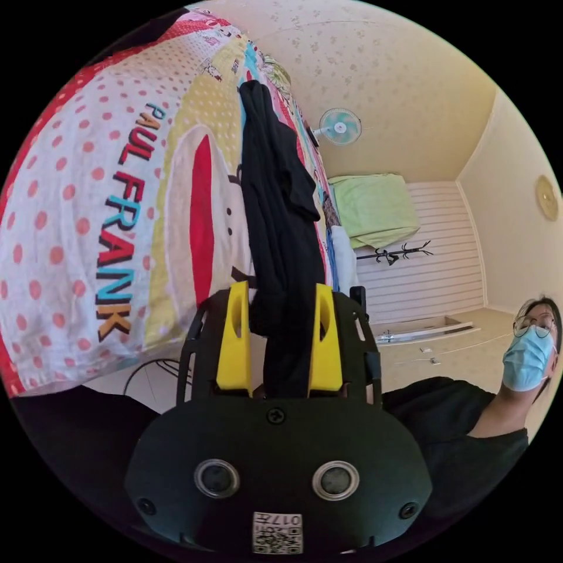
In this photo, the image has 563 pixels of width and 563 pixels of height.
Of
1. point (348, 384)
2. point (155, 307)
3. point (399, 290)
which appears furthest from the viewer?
point (399, 290)

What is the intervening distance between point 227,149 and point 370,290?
2.390 meters

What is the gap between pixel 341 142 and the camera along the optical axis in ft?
3.303

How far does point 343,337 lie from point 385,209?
90.90 inches

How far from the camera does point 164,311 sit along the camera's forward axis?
9.3 centimetres

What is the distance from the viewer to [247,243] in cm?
17.7

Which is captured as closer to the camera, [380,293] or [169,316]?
[169,316]

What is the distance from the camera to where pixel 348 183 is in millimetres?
1831

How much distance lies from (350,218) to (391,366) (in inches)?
67.05

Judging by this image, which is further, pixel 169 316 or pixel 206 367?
pixel 169 316

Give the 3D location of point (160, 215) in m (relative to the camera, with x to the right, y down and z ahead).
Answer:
(-0.080, -0.046, 0.083)

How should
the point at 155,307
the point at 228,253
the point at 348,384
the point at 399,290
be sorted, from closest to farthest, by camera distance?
the point at 348,384 → the point at 155,307 → the point at 228,253 → the point at 399,290

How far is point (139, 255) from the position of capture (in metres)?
0.074

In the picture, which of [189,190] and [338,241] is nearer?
[189,190]

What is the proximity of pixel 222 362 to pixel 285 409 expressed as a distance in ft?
0.118

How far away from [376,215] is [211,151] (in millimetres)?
2191

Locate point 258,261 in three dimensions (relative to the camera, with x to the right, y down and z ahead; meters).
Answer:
(-0.029, -0.029, 0.182)

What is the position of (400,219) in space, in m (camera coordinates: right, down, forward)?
(1.470, -0.871, 1.694)

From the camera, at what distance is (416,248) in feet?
5.812

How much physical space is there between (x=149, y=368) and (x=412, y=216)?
109.95 inches

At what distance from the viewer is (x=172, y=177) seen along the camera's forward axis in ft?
0.289

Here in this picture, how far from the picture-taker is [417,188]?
1736 millimetres

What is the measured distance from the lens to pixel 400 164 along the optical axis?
145.5 centimetres
